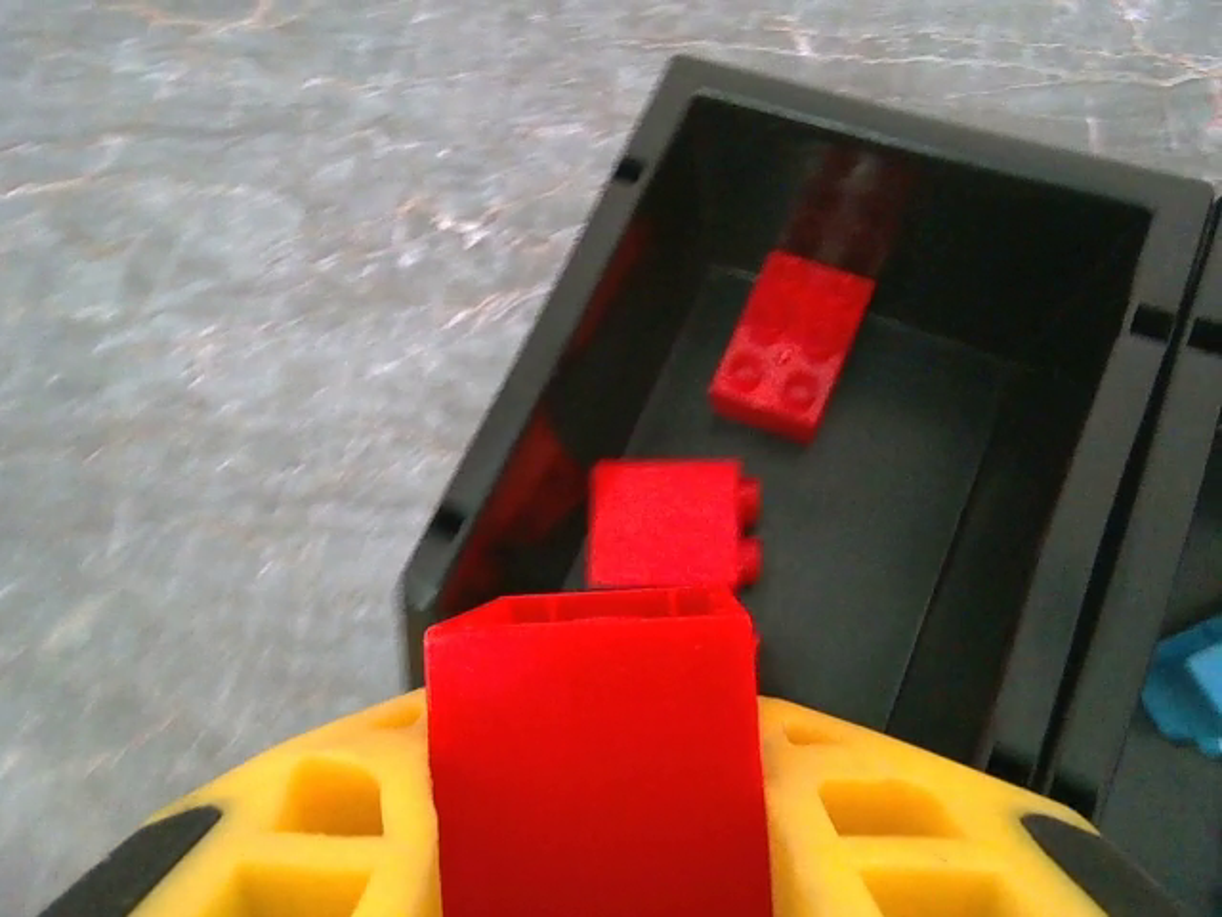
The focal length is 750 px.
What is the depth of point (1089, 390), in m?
0.147
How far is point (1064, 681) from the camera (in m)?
0.129
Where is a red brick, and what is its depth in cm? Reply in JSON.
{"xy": [594, 767], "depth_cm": 6.3}
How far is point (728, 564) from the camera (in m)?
0.186
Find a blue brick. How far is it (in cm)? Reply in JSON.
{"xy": [1188, 694], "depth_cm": 17.0}
